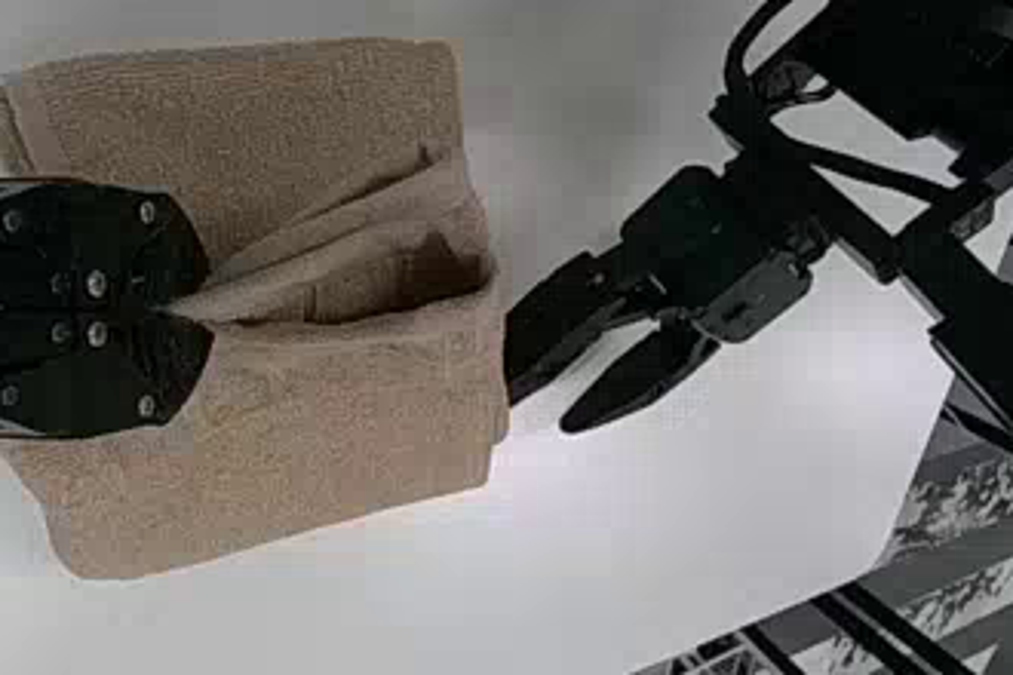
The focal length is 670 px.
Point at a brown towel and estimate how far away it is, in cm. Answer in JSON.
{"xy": [299, 136], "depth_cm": 27.2}
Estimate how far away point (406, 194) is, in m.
0.283
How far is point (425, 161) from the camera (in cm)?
29.4
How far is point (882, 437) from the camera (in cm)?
58.8
